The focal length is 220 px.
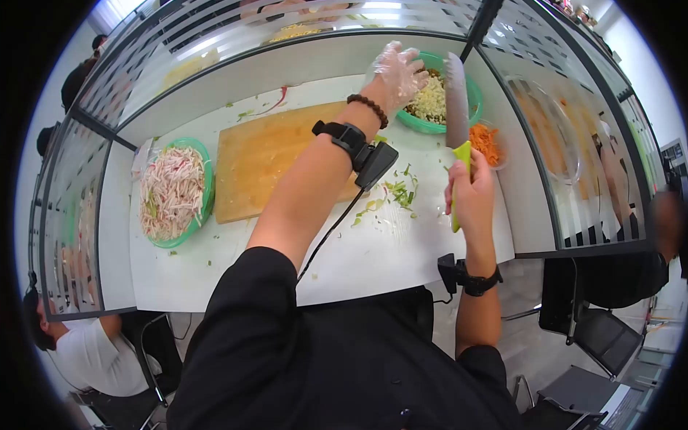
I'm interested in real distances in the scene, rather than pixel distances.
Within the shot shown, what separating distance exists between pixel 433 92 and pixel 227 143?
1.515 feet

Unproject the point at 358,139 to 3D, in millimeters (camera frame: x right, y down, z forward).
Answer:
(18, -97, 276)

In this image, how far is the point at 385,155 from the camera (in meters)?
0.288

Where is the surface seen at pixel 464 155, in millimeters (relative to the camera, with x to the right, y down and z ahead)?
(169, -88, 277)

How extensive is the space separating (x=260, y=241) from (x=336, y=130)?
16.3 cm

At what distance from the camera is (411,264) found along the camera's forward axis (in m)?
0.397

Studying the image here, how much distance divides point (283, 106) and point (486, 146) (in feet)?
1.478

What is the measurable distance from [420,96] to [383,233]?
0.293 m

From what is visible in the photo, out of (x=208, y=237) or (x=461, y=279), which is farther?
(x=208, y=237)

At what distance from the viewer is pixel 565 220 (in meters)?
0.238

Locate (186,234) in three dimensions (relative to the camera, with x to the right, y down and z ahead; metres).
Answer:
(-0.302, 0.033, 0.349)

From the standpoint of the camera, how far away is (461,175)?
0.881 ft

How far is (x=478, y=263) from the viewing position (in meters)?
0.276

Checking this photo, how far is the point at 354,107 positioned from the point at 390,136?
0.173m

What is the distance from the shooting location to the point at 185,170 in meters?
0.330

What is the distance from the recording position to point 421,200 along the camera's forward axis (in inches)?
16.21

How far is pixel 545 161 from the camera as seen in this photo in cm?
27.0

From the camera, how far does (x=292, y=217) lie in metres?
0.245

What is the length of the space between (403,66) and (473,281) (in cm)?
36.6

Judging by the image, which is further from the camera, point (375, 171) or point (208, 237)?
point (208, 237)
